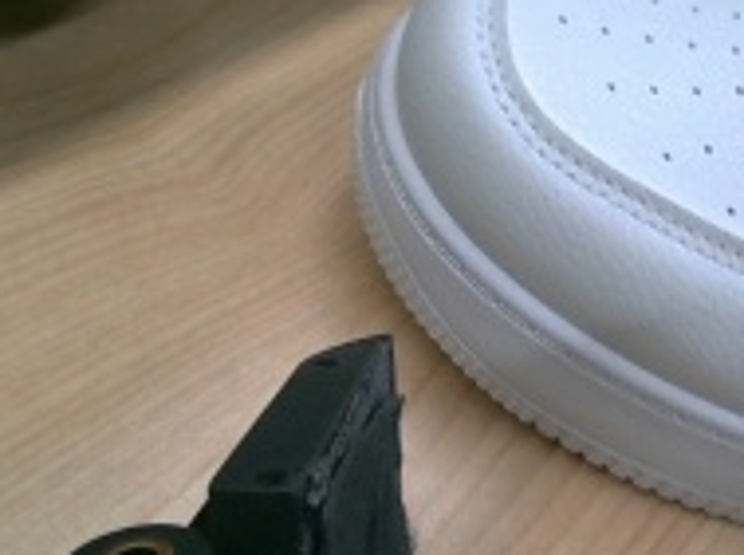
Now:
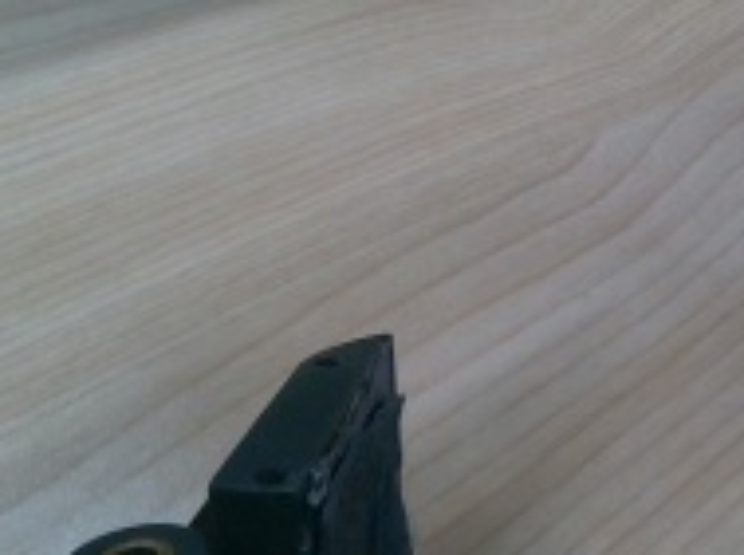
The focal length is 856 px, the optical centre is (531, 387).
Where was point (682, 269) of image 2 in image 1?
[417, 535]
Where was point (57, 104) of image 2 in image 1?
out of view
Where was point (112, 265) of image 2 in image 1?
out of view
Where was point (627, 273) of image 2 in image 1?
out of view
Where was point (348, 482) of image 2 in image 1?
on the gripper
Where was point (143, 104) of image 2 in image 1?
out of view
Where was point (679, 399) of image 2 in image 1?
out of view
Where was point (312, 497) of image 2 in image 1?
on the gripper
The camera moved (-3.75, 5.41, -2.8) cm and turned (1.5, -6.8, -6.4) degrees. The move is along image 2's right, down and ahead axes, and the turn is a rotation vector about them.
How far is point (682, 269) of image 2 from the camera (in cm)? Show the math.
Match in image 1: (417, 535)
Lens distortion: small
Without the rotation = (417, 535) rotated by (-1.5, 6.8, 6.4) degrees = (502, 549)
Parallax in y = 549 - 269 = 280 px
Pixels from centre = 549 - 387 = 162 px
Depth = (focal length × move down - pixels from centre × move ahead) / parallax = (856 × 5.41 - 162 × (-2.8)) / 280 = (4630.96 - (-453.6)) / 280 = 5084.56 / 280 = 18.2 cm
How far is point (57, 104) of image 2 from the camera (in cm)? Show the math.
Match in image 1: out of view, so can't triangulate
Depth by eye ≈ 16.5 cm
